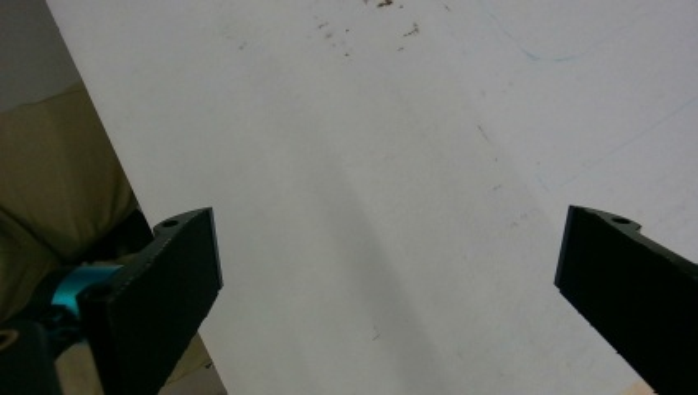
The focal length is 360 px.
* **true distance pixel column 438, row 344 to pixel column 522, row 290:** 65 mm
* **depth reading for pixel column 358, row 175:** 250 mm
* **straight-line distance pixel column 307, row 43 to pixel column 27, row 180:** 347 mm
* **lens-to-pixel column 623, row 32 distance:** 265 mm
* **distance camera to pixel column 438, row 344:** 223 mm
* **pixel column 358, row 175–pixel column 122, row 56 distance:** 210 mm
* **nearer item, pixel column 122, row 56 vs pixel column 522, row 290:** Pixel column 522, row 290
* **distance from camera to pixel column 307, row 43:** 274 mm
